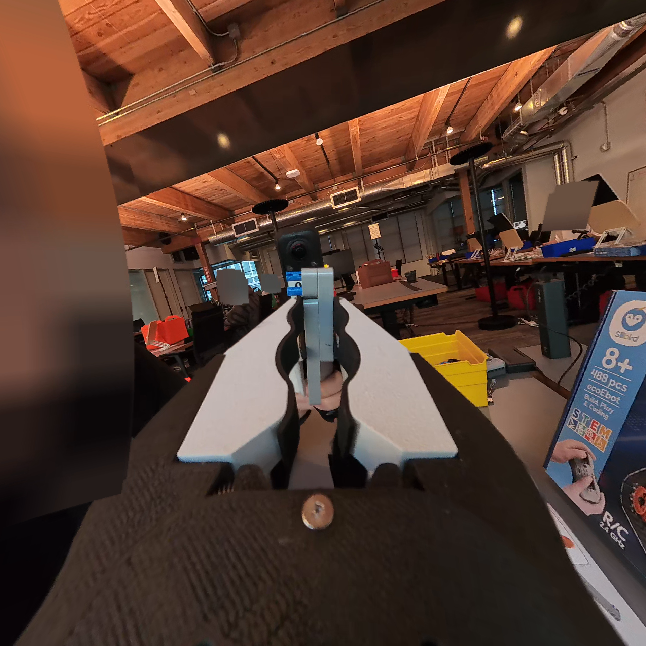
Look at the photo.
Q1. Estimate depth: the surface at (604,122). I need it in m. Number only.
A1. 4.85

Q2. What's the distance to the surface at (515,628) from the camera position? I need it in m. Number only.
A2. 0.04

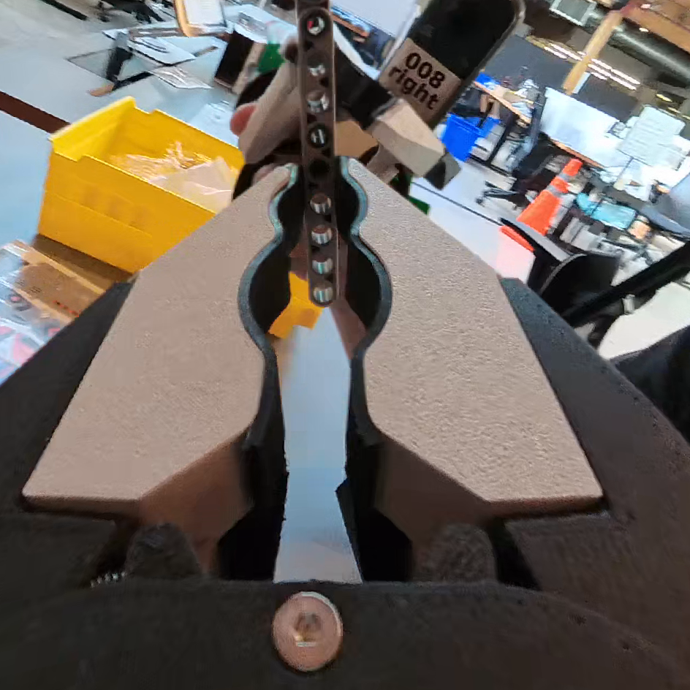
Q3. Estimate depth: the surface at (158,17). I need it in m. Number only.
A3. 4.39

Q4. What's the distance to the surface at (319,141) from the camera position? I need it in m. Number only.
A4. 0.13

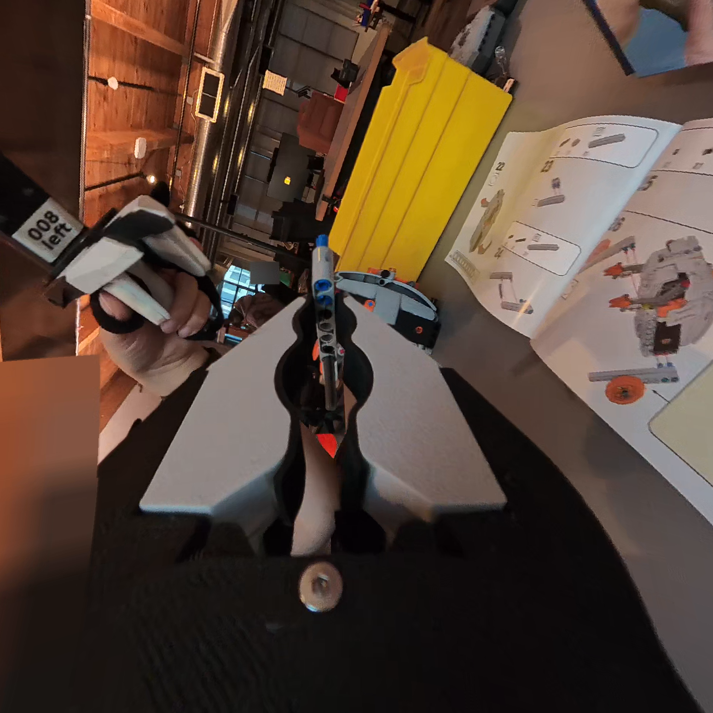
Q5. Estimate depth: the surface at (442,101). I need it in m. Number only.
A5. 0.34

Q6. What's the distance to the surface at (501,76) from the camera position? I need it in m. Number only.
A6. 0.38

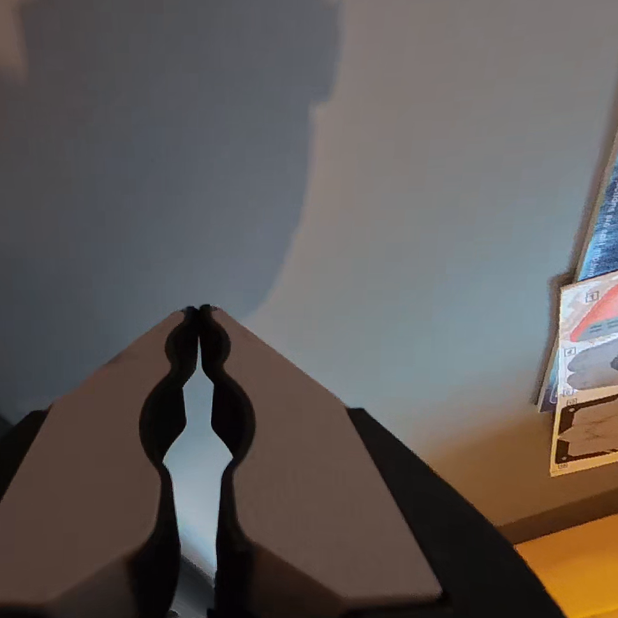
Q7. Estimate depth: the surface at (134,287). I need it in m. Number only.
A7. 0.20

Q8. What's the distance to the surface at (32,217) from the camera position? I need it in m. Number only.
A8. 0.17

